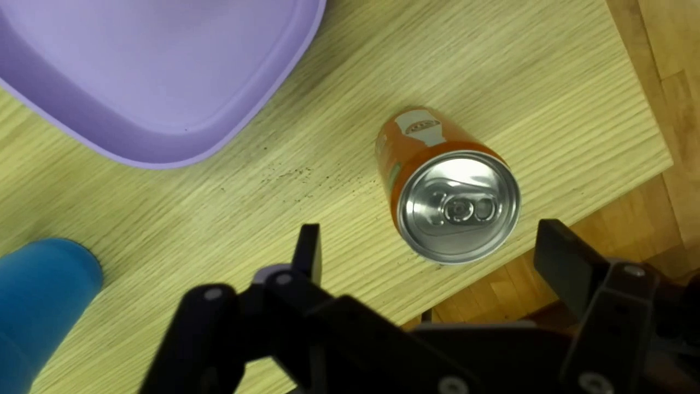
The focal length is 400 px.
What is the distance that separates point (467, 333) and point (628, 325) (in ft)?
0.113

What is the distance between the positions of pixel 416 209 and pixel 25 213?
27.7cm

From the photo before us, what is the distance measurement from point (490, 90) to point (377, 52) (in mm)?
78

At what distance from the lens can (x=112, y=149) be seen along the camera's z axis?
0.234m

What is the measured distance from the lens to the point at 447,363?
76mm

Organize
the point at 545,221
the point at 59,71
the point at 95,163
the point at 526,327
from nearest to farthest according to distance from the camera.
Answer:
the point at 526,327 → the point at 545,221 → the point at 59,71 → the point at 95,163

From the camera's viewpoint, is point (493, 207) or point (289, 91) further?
point (289, 91)

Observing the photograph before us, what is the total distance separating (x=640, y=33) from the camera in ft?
3.104

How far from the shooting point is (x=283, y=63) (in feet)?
0.759

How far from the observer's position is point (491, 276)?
111.7 cm

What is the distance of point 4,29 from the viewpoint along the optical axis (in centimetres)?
22.4

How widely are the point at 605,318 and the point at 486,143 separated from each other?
198 mm

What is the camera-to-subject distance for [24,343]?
0.216 m

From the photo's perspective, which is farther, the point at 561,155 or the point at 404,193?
the point at 561,155

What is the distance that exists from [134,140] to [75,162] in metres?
0.056

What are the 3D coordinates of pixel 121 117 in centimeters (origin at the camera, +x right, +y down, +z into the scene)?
(-14.4, -4.9, 24.9)

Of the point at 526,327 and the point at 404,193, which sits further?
the point at 404,193

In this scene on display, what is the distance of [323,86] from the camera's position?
0.844 feet

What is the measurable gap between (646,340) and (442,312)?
3.738ft

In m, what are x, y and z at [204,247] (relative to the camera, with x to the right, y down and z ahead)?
(-0.109, 0.037, 0.295)

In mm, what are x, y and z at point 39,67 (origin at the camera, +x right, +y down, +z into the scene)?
(-179, -74, 229)

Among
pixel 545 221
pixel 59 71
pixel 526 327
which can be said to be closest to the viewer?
pixel 526 327

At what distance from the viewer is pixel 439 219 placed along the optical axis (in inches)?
7.20
